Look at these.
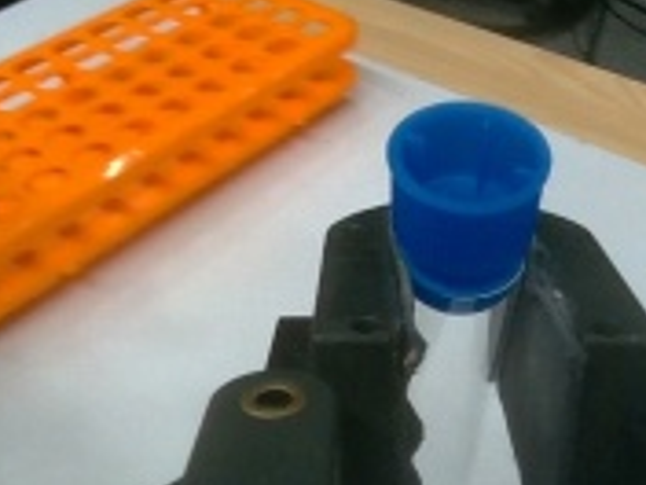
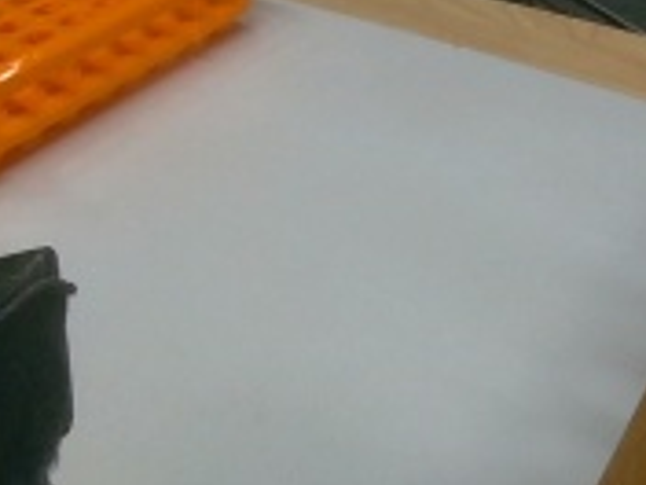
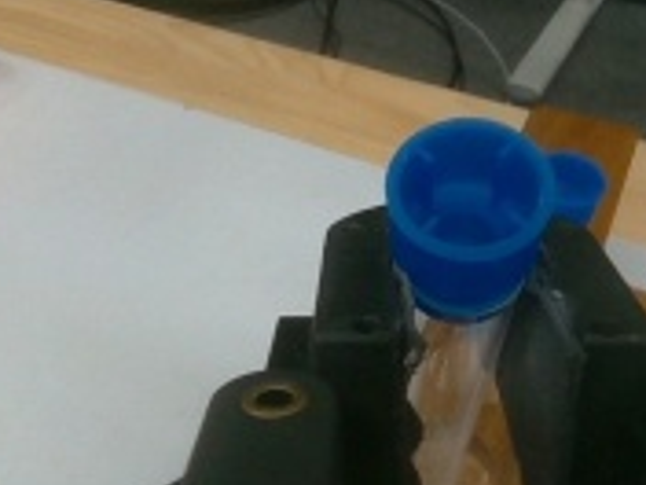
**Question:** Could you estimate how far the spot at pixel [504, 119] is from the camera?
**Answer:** about 42.2 cm

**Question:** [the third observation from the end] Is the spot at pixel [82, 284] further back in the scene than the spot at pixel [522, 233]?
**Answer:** yes

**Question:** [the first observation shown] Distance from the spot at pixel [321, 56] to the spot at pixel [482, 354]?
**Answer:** about 33.3 cm

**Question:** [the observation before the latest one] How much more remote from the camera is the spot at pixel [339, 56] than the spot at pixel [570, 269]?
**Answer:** about 13.9 cm

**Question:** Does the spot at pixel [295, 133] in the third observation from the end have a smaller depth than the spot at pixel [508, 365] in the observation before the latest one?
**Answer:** no

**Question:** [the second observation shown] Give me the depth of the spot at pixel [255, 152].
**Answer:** about 38.4 cm

